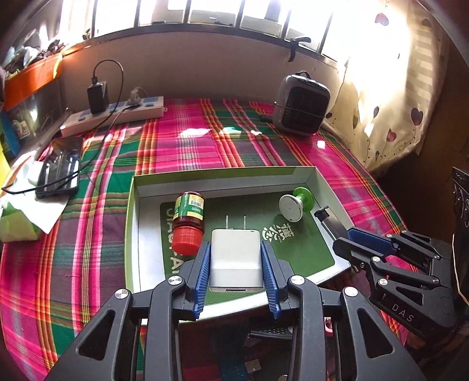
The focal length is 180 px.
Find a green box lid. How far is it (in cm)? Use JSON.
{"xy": [222, 175], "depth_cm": 20.7}
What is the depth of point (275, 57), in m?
0.398
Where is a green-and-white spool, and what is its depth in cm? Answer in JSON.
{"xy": [294, 203], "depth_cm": 19.5}
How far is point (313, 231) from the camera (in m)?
0.211
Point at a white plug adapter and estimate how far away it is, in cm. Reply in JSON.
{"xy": [235, 260], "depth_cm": 10.5}
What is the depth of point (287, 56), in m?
0.396
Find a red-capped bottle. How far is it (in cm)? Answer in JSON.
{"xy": [188, 222], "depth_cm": 15.5}
